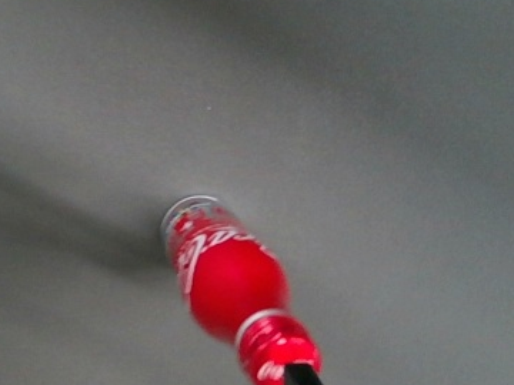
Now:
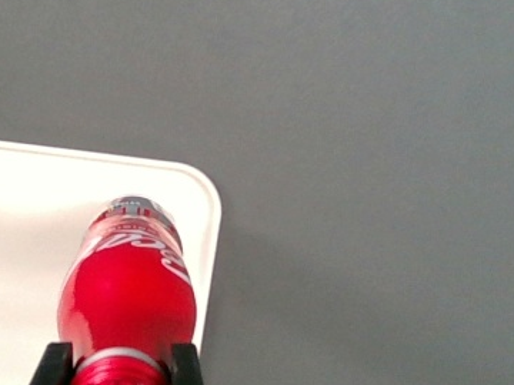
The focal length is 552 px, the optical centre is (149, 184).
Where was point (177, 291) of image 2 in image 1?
moved
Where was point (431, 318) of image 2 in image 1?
out of view
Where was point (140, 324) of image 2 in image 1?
moved
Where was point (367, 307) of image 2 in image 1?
out of view
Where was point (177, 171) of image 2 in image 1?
out of view
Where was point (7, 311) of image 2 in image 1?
out of view
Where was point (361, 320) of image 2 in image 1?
out of view
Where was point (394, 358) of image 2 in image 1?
out of view
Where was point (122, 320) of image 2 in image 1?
moved
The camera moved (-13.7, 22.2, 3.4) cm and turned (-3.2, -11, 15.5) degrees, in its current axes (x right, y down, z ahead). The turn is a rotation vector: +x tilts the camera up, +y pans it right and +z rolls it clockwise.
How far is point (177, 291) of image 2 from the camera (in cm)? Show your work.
In image 1: it moved, so can't triangulate
Estimated depth ≈ 17.8 cm
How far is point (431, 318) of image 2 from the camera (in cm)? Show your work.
In image 1: out of view, so can't triangulate
Estimated depth ≈ 39.6 cm
